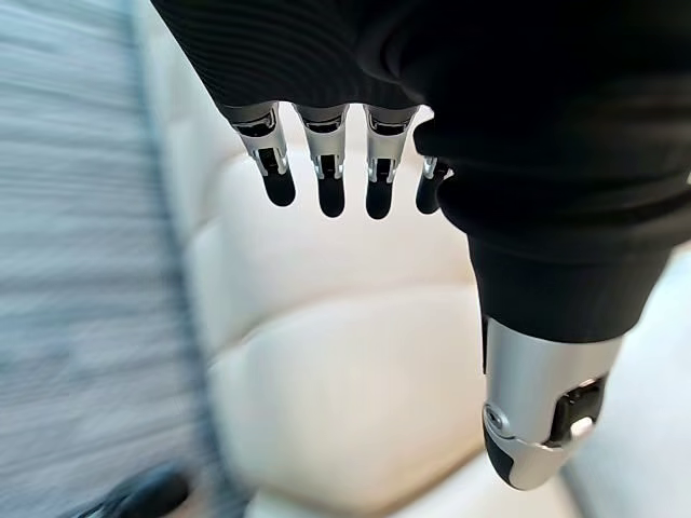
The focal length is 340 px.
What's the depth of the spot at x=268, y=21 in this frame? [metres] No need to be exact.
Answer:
0.06 m.
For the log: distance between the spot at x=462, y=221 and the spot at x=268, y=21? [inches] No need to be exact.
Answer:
2 in.
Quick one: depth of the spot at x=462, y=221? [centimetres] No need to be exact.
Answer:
6 cm.
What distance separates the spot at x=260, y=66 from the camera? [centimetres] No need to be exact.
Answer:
8 cm.
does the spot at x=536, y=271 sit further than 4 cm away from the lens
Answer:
Yep.
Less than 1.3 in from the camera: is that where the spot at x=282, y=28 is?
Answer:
Nope.
